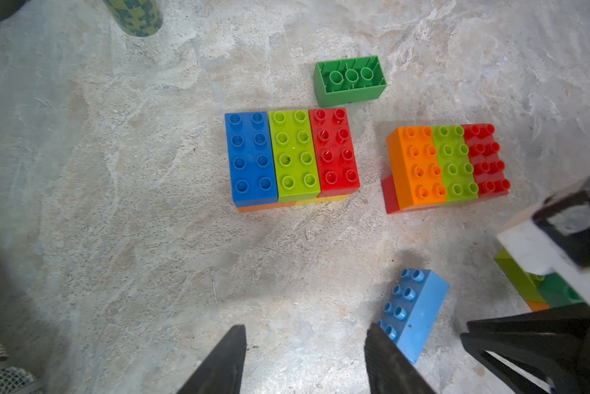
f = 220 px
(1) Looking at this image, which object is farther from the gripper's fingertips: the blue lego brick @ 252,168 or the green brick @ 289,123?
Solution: the green brick
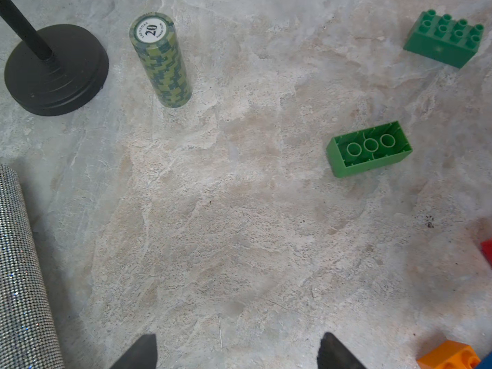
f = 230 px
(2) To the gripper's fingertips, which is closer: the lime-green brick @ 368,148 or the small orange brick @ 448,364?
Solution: the small orange brick
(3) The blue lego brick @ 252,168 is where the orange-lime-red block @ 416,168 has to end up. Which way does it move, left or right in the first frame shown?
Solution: left
